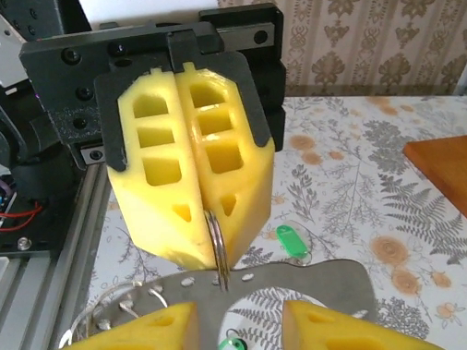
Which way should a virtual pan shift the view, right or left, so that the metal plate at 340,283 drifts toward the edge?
Left
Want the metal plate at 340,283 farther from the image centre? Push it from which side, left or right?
Left
